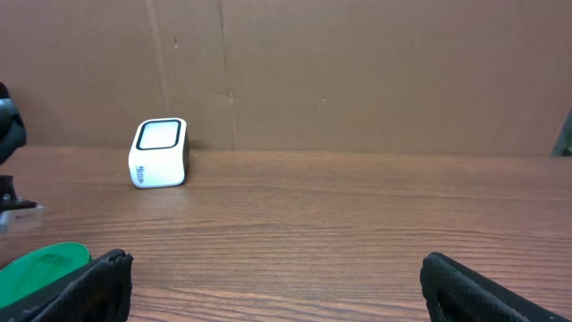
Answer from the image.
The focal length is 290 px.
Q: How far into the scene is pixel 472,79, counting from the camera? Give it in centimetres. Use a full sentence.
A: The z-distance from the camera to pixel 472,79 is 53.9 centimetres.
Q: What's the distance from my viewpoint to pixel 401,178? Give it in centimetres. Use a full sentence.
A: Relative to the camera, pixel 401,178 sits at a depth of 51.6 centimetres.
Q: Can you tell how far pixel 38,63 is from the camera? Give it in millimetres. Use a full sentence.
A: The z-distance from the camera to pixel 38,63 is 624 millimetres.
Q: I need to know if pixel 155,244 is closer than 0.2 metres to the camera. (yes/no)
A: No
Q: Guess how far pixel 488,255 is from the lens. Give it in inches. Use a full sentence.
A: Pixel 488,255 has a depth from the camera of 13.6 inches.
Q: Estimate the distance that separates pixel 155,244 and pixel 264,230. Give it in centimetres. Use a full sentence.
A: The vector from pixel 155,244 to pixel 264,230 has a length of 14.2 centimetres.
